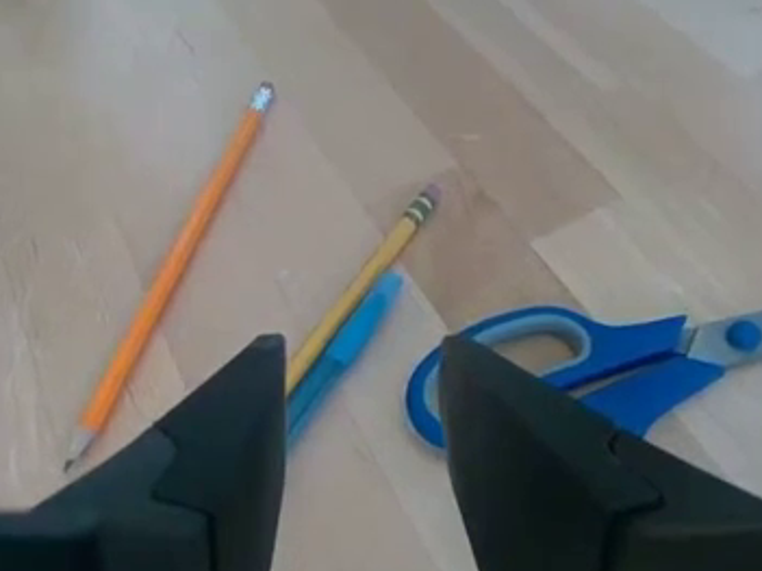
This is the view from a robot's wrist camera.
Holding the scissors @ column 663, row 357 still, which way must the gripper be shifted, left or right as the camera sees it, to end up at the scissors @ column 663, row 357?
right
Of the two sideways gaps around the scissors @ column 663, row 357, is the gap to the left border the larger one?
yes
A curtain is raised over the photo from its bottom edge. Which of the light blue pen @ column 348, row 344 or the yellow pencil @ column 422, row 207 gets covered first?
the light blue pen
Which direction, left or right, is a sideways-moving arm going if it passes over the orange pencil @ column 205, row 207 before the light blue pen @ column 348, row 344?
right
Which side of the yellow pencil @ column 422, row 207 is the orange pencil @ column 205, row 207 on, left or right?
left
